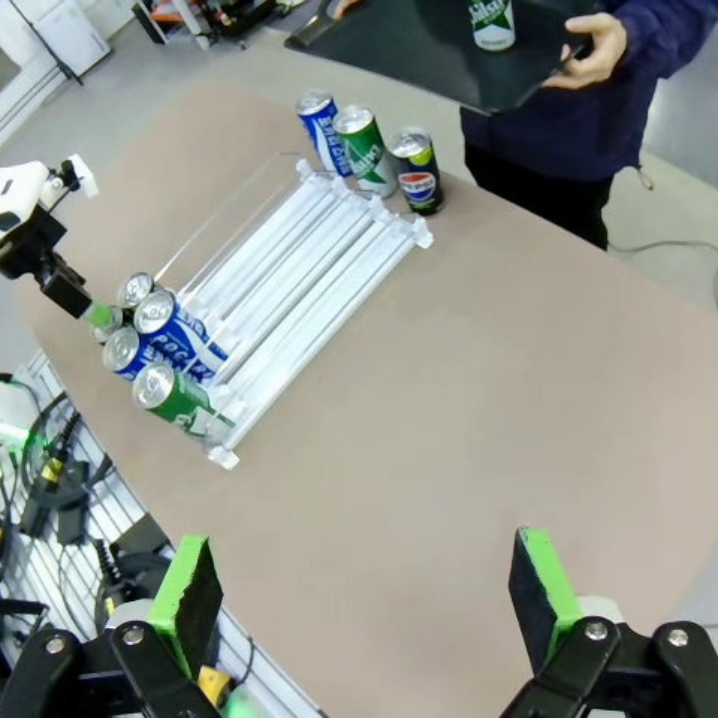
Could you tell me the width of the Pepsi can near column 410, row 148? I need it in mm.
Answer: 49
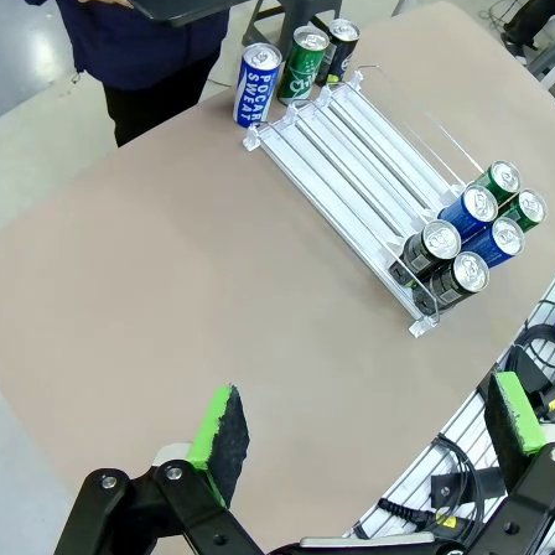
Could you tell me the width of the green can near column 501, row 179? I need it in mm.
Answer: 49
